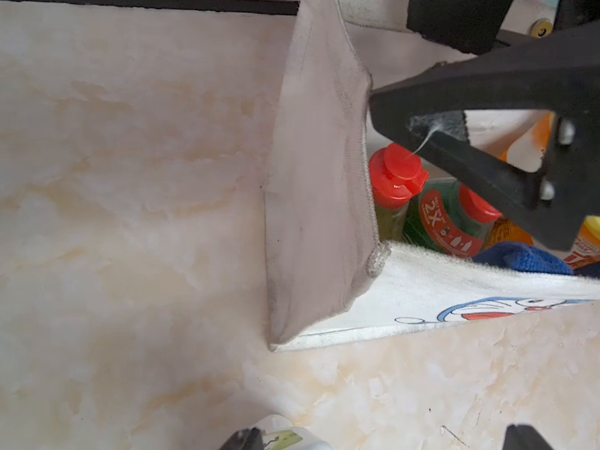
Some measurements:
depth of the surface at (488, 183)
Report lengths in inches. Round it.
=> About 5 in.
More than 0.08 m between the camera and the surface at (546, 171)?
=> Yep.
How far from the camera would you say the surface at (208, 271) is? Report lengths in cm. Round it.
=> About 35 cm.
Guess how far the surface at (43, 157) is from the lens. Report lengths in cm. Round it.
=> About 36 cm.
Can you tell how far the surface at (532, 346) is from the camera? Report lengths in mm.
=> About 387 mm.
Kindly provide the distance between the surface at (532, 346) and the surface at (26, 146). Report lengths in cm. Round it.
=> About 52 cm.
